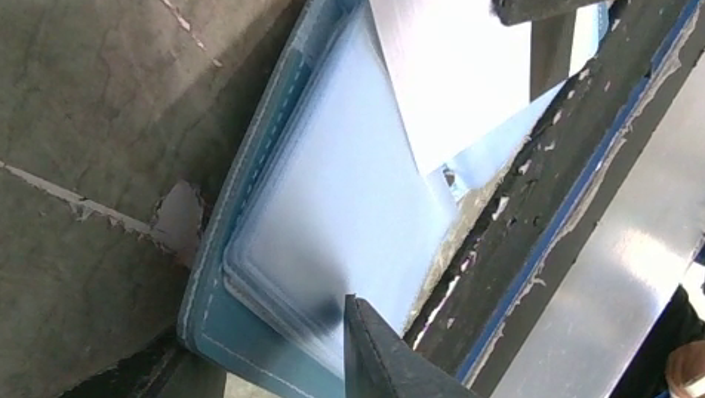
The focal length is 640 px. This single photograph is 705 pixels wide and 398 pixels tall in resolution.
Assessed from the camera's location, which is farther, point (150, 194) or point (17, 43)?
point (150, 194)

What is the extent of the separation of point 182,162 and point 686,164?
424mm

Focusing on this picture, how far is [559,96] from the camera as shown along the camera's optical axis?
0.817ft

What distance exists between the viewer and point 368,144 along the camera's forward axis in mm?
146

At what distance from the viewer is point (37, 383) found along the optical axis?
0.12 meters

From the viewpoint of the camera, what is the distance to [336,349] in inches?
6.39

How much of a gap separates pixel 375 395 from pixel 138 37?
0.07m

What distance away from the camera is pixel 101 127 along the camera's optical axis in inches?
4.21

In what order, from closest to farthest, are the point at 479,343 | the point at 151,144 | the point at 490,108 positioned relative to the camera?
the point at 151,144 < the point at 490,108 < the point at 479,343

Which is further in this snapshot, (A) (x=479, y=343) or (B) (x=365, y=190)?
(A) (x=479, y=343)

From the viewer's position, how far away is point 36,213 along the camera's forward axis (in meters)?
0.10

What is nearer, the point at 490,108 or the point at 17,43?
the point at 17,43

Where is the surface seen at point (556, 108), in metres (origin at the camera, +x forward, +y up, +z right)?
(0.249, 0.034, 0.076)

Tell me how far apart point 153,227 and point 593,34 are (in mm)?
116

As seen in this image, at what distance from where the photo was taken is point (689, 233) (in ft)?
1.97

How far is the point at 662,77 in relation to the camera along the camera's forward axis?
311 mm

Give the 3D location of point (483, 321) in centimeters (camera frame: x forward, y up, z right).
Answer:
(28.7, -5.5, 5.8)

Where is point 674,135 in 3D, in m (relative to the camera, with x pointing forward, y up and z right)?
(0.391, 0.037, 0.188)

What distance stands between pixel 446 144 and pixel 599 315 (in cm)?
34.7

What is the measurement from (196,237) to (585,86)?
0.600 feet

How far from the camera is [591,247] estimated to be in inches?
14.24

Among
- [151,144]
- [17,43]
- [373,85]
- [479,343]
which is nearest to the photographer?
[17,43]

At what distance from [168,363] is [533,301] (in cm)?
25.3
